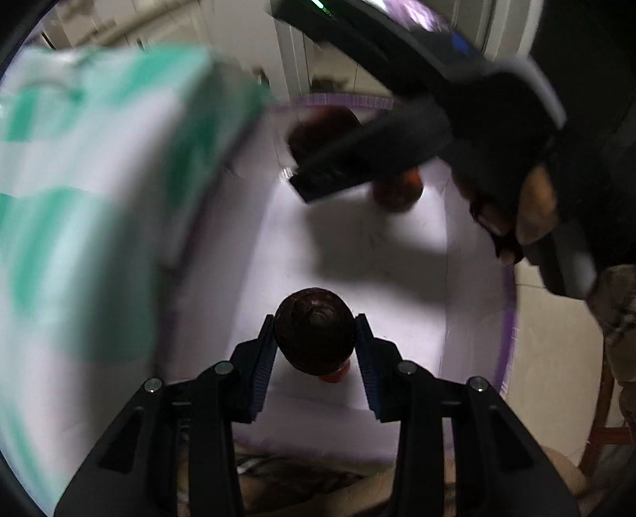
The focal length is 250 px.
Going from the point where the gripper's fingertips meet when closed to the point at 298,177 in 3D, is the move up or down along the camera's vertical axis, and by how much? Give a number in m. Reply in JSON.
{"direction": "up", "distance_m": 0.075}

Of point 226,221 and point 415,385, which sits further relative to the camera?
point 226,221

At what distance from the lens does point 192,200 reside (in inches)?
6.76

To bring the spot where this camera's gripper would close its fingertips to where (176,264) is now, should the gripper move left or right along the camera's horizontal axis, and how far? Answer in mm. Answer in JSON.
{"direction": "left", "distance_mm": 110}

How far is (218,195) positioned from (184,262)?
2.85 inches

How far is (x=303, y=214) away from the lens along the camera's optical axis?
1.058 feet

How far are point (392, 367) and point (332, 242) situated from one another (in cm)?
23.5

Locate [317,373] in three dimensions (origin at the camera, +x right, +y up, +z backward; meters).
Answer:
(0.000, -0.052, -0.105)

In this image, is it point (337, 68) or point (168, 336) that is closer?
point (168, 336)

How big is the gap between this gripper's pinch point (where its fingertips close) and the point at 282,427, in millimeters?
116

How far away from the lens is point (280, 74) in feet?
2.963

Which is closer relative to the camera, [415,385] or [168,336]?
[415,385]

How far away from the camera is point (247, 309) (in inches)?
11.14

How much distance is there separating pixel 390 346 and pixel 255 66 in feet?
4.133

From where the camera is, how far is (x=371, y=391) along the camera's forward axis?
75 millimetres

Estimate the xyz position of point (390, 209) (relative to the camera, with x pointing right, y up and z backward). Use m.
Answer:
(0.091, 0.065, -0.294)

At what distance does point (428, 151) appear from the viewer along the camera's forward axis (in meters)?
0.066

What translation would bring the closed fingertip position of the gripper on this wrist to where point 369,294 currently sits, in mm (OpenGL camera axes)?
(61, -4, -146)

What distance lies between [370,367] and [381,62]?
10.8 cm

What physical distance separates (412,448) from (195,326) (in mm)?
204

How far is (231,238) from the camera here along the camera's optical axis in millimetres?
247

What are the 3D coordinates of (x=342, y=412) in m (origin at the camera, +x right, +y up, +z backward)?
(0.025, -0.156, -0.218)

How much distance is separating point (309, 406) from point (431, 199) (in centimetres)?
31.3

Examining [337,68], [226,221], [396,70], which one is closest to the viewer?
[396,70]

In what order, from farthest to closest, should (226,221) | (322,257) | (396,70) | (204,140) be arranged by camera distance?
(322,257)
(226,221)
(204,140)
(396,70)

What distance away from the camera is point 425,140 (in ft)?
0.206

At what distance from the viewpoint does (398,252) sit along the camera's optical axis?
29.3 centimetres
